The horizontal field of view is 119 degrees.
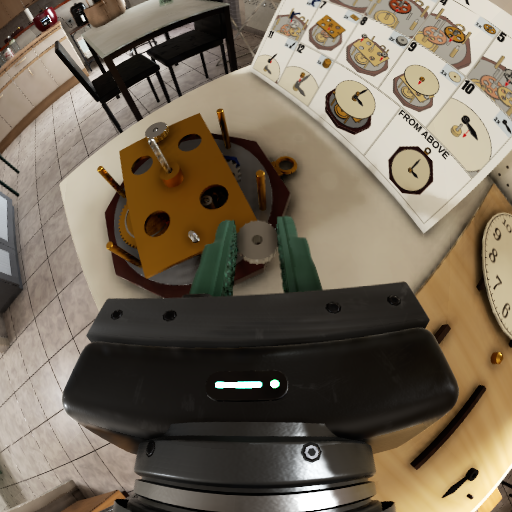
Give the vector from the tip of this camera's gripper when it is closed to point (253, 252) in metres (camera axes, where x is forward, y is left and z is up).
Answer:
(-0.007, 0.002, -0.014)

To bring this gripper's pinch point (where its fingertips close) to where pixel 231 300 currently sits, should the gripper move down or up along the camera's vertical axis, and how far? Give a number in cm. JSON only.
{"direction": "down", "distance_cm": 3.0}

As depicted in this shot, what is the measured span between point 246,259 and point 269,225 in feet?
0.088

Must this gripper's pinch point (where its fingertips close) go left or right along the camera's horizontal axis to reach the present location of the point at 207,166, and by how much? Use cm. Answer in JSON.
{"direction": "left", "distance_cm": 5.0}

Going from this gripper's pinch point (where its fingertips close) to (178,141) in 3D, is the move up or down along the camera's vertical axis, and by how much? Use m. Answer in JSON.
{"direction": "up", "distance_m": 0.115}

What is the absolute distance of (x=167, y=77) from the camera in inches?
67.15

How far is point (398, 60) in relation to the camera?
0.200m

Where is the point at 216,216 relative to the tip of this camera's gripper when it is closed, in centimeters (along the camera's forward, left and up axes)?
(5.5, 3.6, 1.9)

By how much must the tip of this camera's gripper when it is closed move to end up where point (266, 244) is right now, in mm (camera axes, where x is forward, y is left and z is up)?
(-6, -6, -9)

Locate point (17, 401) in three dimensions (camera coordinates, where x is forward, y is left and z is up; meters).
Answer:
(0.915, 1.652, -1.008)

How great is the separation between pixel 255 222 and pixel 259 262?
1.05 inches

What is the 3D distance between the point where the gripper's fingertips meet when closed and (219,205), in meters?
0.101

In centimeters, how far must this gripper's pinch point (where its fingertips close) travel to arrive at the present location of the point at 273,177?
14.3

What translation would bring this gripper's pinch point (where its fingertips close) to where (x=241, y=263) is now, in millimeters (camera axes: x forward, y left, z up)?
(88, 15, -24)

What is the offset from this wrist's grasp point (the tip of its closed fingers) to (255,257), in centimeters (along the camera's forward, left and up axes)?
(-0.8, 0.1, -1.7)

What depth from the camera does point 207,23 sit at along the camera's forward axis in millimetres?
1063

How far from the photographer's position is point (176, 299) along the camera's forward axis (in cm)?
7.9

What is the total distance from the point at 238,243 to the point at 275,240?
2.4cm

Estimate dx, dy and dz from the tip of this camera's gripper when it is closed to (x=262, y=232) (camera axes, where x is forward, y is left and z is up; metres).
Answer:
(-0.003, -0.004, -0.001)

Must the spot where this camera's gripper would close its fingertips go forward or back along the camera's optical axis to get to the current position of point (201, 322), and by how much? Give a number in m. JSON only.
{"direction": "back", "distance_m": 0.093}
